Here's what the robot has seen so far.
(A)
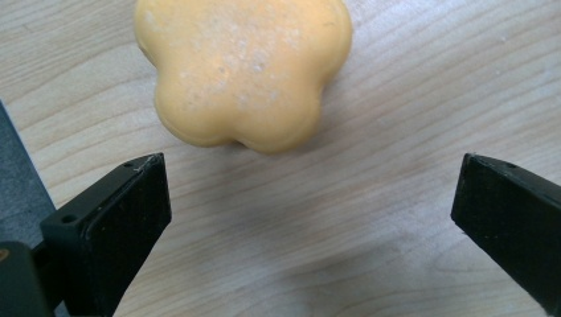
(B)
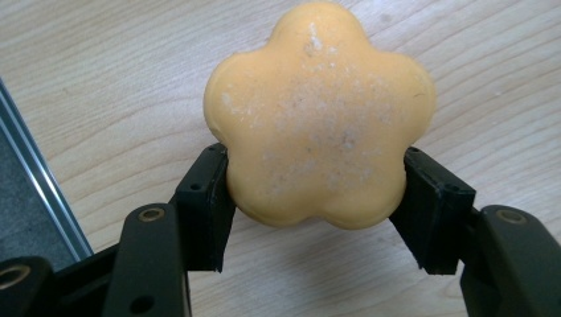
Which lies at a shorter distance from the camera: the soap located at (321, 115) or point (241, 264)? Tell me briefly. The soap located at (321, 115) is the nearer one.
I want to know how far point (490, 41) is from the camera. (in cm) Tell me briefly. The camera is 11.2 centimeters from point (490, 41).
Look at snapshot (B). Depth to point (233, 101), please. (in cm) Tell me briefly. That's 7.4 centimeters.
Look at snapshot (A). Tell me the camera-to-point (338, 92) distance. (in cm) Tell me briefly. I'd estimate 11.0 centimeters.
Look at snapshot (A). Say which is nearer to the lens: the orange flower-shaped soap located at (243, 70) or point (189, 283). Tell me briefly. The orange flower-shaped soap located at (243, 70) is closer to the camera.
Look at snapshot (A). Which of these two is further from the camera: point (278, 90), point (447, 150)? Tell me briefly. Point (447, 150).
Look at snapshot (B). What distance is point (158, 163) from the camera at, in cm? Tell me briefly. I'd say 12.9 centimeters.
